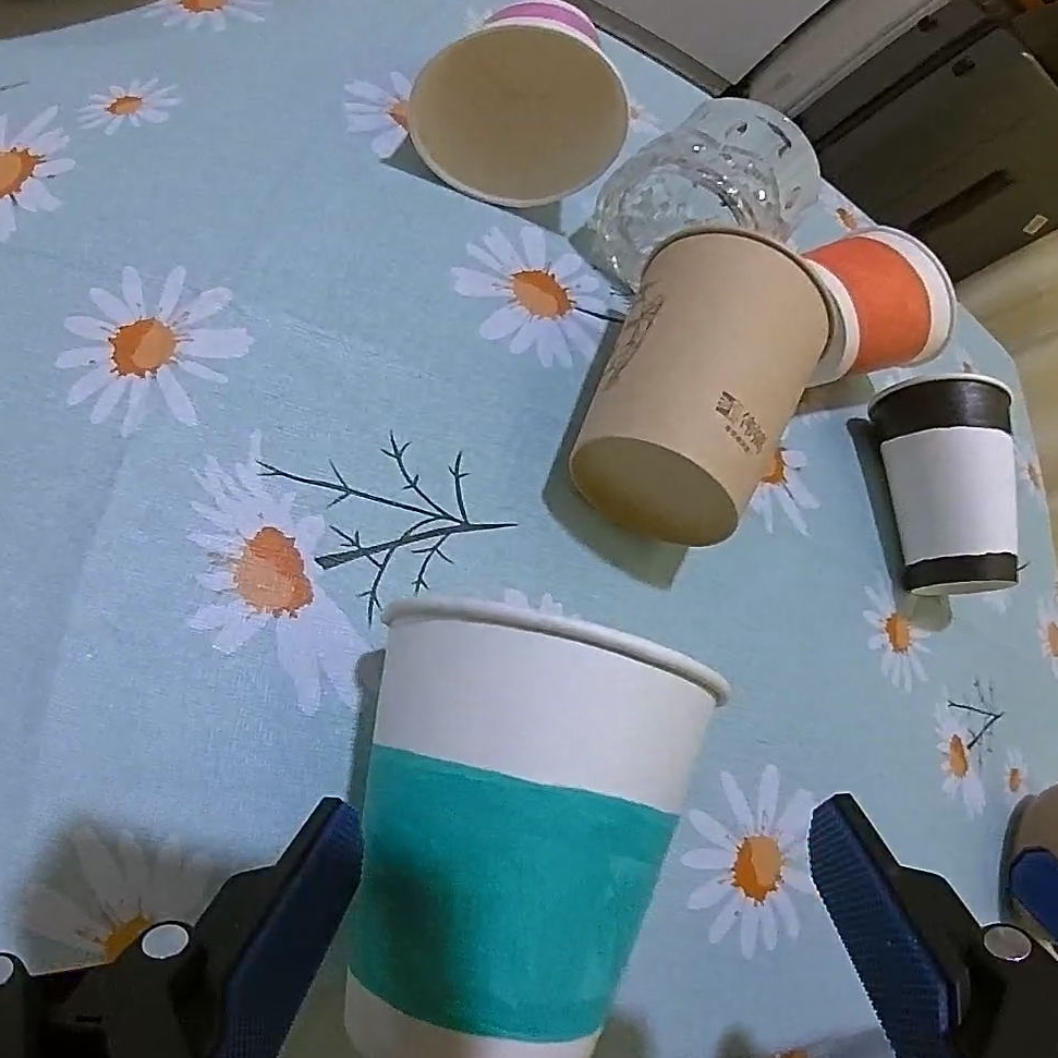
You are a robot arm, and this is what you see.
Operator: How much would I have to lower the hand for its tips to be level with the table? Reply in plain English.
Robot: I'd estimate 4.8 cm.
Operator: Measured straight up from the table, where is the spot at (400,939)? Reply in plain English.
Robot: It's 4.5 cm up.
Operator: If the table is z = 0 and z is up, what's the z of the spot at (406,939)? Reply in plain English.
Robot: It's 4.6 cm up.
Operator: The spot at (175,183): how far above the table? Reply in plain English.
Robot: Its height is 0.0 cm.
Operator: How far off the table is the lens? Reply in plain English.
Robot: It's 16.3 cm up.
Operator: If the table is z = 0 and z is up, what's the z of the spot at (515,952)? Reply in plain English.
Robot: It's 5.8 cm up.
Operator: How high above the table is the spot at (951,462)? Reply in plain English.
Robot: Its height is 4.7 cm.
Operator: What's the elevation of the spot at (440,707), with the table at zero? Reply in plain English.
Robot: It's 5.5 cm up.
